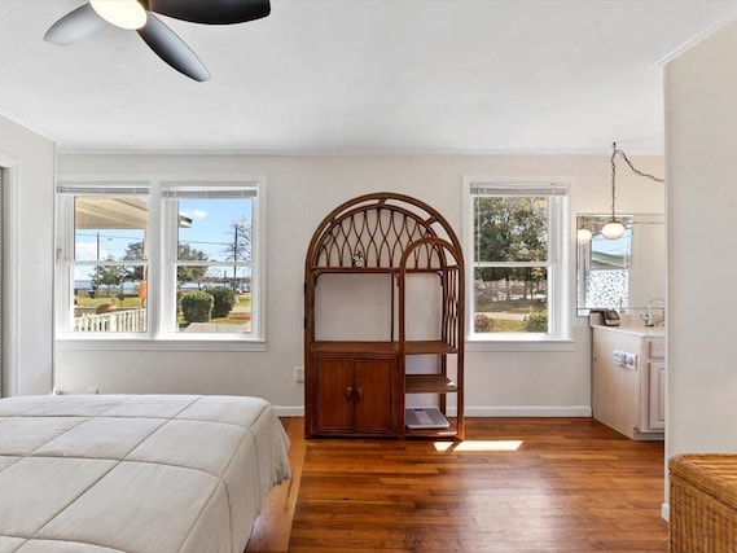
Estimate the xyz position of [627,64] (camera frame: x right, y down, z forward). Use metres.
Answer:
(1.41, -1.16, 2.24)

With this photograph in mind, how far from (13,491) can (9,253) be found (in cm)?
261

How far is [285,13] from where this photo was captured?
5.85 feet

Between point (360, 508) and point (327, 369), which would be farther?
point (327, 369)

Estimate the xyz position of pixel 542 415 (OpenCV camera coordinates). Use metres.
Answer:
(1.60, 1.28, 3.79)

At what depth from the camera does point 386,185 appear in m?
3.77

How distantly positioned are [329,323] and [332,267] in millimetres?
573

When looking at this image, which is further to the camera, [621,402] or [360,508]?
[621,402]

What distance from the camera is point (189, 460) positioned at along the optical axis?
1.36m

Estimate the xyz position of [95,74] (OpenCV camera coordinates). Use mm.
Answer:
(-1572, -1161, 2328)

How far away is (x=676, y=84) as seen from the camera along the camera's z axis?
6.97ft

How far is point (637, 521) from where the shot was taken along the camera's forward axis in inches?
86.5

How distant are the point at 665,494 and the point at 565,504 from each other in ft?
1.90

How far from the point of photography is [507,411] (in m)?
3.79

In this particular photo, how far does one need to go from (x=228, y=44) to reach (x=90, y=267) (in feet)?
9.37

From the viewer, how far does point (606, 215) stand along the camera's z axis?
3.80 meters

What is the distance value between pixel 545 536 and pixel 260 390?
8.33ft

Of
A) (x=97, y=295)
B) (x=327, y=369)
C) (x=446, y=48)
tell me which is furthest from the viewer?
(x=97, y=295)

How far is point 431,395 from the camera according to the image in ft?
12.4

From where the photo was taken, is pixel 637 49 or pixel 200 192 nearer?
pixel 637 49

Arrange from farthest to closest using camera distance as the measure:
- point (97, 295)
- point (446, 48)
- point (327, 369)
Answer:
point (97, 295)
point (327, 369)
point (446, 48)

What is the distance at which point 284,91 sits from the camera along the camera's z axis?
2.53 m

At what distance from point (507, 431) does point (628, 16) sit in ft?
9.63
